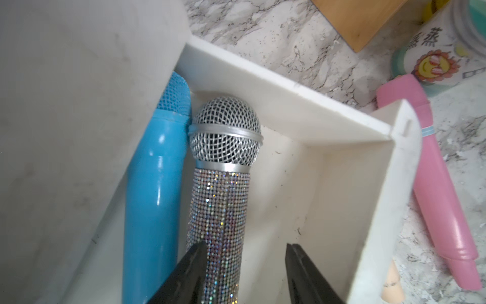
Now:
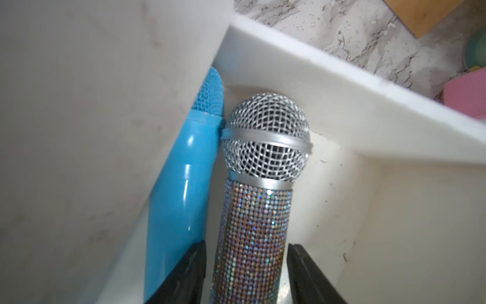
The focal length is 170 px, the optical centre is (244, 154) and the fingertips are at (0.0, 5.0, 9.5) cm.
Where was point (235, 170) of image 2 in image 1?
[200, 158]
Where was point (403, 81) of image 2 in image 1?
[348, 87]
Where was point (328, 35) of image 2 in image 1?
[286, 49]
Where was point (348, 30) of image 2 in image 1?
[302, 45]
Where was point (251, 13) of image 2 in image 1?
[219, 28]
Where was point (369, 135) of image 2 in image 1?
[308, 128]
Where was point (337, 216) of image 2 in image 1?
[293, 197]
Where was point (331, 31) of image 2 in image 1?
[288, 46]
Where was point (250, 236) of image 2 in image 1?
[215, 211]
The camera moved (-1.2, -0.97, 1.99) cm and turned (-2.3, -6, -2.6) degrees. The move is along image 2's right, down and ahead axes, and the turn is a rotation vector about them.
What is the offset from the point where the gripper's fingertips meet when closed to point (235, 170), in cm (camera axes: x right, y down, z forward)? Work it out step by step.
Match in image 1: (200, 158)
Lens distortion: small
With the camera's turn undone = (200, 158) rotated by (2.3, 6, 2.6) degrees = (219, 150)
Shift in y = 150 - 170 = -20 px
Pixels from centre = 150 - 154 = -4 px
Depth = (focal length * move down - pixels from centre * move ahead) / shift = (170 * (-0.97) - (-4) * 1.99) / (-20) = (-164.9 - (-7.96)) / (-20) = -156.94 / (-20) = 7.8 cm
Right of the camera = (x - centre x) * depth / focal length = (235 - 244) * 7.8 / 170 = -0.4 cm
Down from the camera = (y - centre y) * depth / focal length = (170 - 154) * 7.8 / 170 = 0.7 cm
Offset = (right, down, depth) - fingertips = (-0.4, 0.7, 7.8) - (0.0, 5.0, 9.5) = (-0.4, -4.3, -1.7) cm
If I closed now, would that point be between the fingertips? no
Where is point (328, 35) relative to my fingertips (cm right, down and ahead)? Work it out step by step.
Match in image 1: (286, 49)
Lens distortion: small
With the camera's turn undone = (286, 49) rotated by (2.3, 6, 2.6) degrees = (312, 38)
Shift in x = 312 - 328 = -16 px
Pixels from centre = 312 - 244 = 68 px
Depth = (focal length * move right - pixels from centre * move ahead) / shift = (170 * (-1.2) - 68 * 1.99) / (-16) = (-204 - 135.32) / (-16) = -339.32 / (-16) = 21.2 cm
Right of the camera ≈ 10.4 cm
Down from the camera ≈ -14.0 cm
Offset = (right, down, depth) - fingertips = (10.4, -14.0, 21.2) - (0.0, 5.0, 9.5) = (10.4, -19.0, 11.7) cm
If I closed now, would that point be between the fingertips? no
